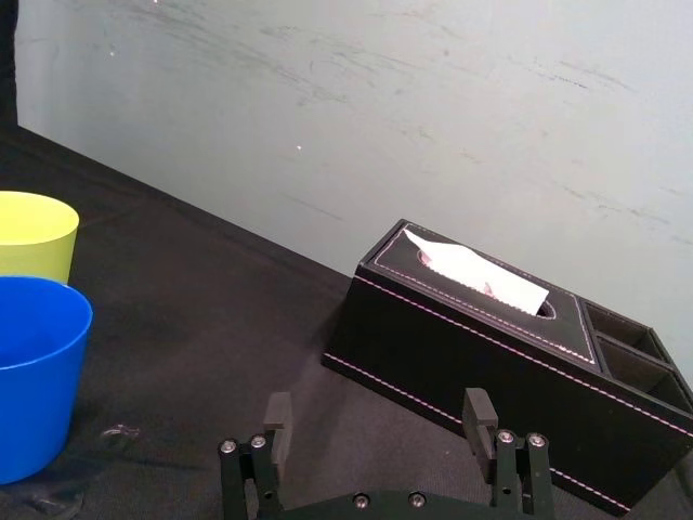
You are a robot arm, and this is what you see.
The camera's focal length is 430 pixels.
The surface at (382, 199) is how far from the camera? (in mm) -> 696 mm
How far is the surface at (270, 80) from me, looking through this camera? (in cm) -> 69.1 cm
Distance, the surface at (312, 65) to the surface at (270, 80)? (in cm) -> 7.9 cm
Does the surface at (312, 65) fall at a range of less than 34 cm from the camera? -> no
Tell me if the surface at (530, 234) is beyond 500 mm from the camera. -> yes
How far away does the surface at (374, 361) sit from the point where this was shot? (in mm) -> 320 mm
